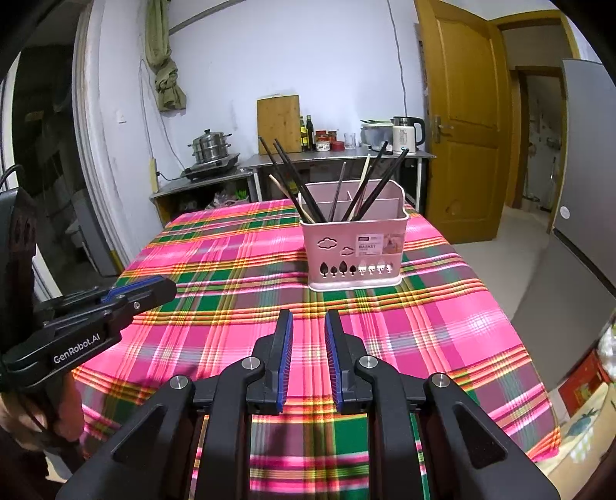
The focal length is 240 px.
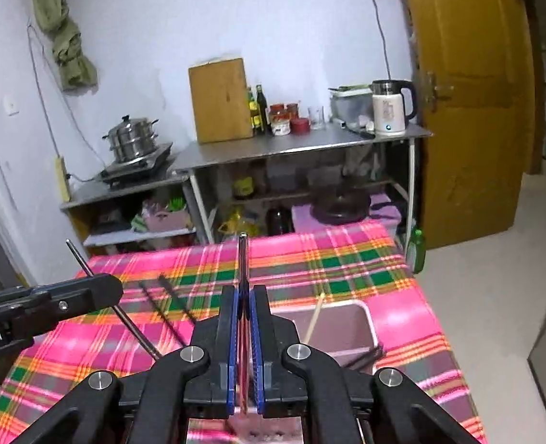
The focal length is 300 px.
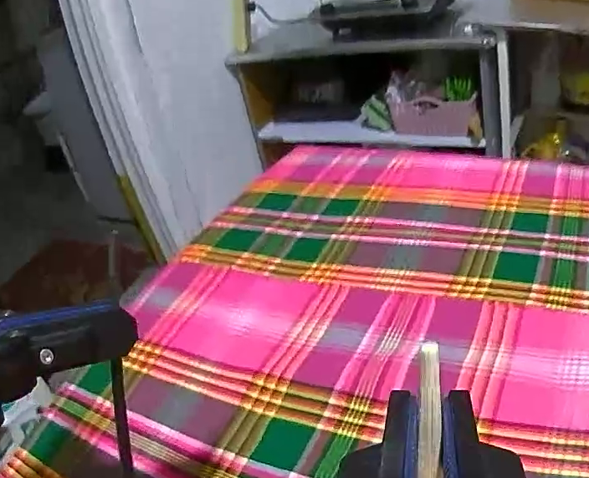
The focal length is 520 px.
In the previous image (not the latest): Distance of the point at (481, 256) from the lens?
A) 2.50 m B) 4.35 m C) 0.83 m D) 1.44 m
D
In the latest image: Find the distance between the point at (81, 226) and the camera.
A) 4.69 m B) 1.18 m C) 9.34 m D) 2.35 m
D
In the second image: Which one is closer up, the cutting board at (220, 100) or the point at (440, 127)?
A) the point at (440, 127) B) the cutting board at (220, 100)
A
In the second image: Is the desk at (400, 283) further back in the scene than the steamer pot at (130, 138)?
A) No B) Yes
A
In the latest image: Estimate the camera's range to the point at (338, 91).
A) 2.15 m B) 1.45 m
B
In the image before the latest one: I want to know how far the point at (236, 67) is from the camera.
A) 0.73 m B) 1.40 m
B
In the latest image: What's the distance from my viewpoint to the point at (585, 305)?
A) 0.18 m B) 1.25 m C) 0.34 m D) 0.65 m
C
